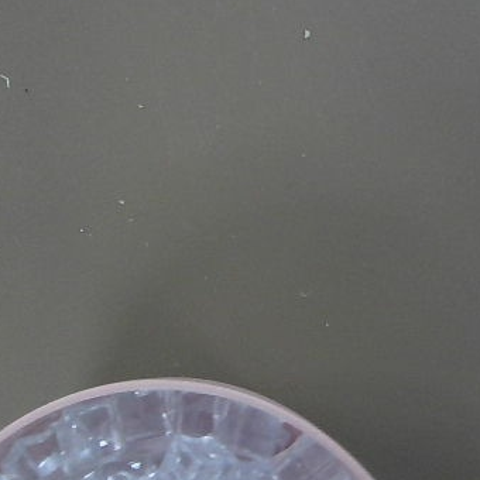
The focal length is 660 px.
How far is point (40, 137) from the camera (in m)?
0.333
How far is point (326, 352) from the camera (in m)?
0.332
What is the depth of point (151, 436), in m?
0.263
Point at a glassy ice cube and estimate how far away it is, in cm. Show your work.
Pixel: (88, 425)
Opposite edges: (59, 443), (118, 428)
Size in pixels = √((118 - 59)² + (443 - 428)²) = 61 px
Physical size ≈ 2.3 cm
Distance from the camera = focal length × physical size / size in pixels = 660 × 2.3 / 61 = 24.9 cm
